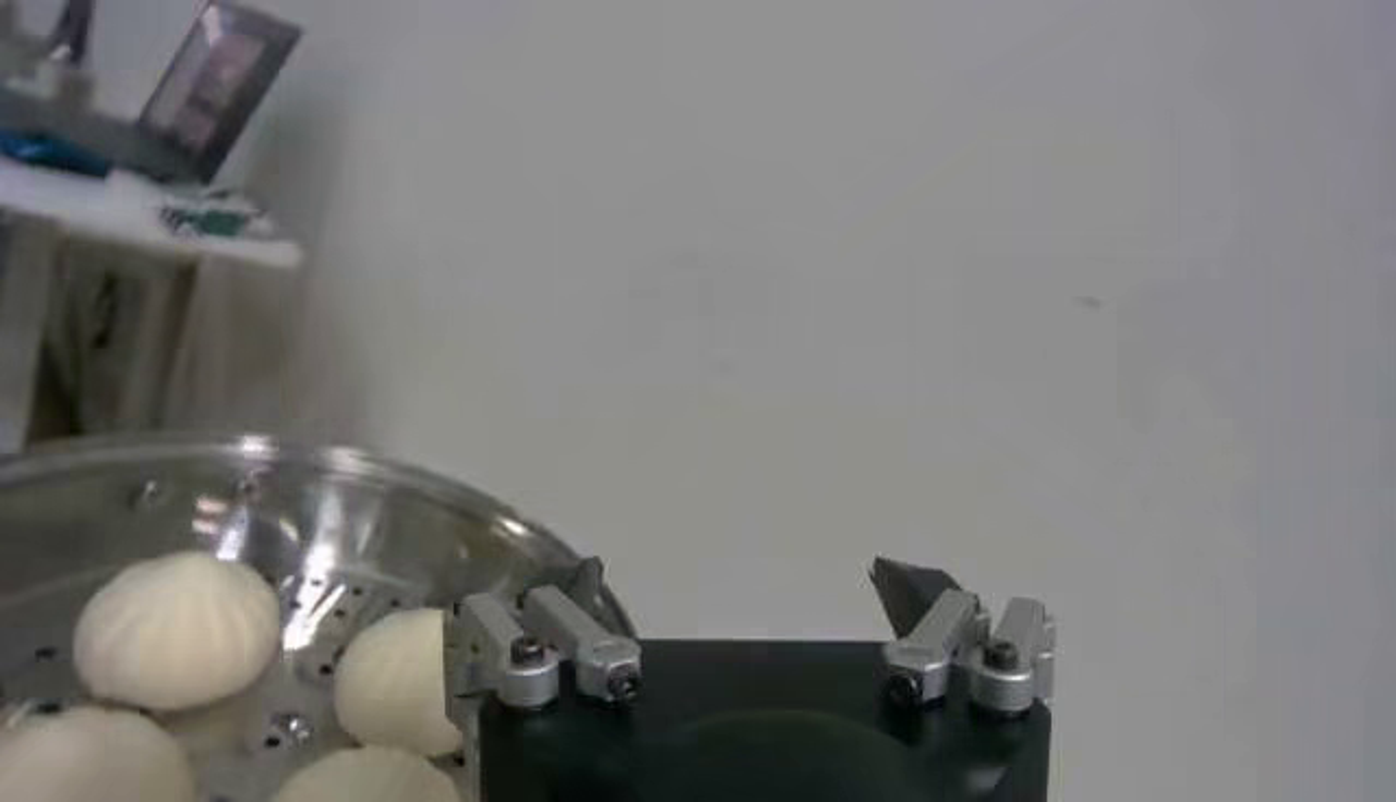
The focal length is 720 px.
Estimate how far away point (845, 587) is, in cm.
49.0
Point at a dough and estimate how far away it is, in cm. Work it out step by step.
Location: (177, 635)
Endpoints: (176, 554), (176, 709)
Size in the image = 709 − 554 = 155 px
True size ≈ 6.7 cm
Depth = focal length × true size / size in the image = 720 × 6.7 / 155 = 31.1 cm
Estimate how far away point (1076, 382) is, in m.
0.408
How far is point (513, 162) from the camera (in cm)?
77.6
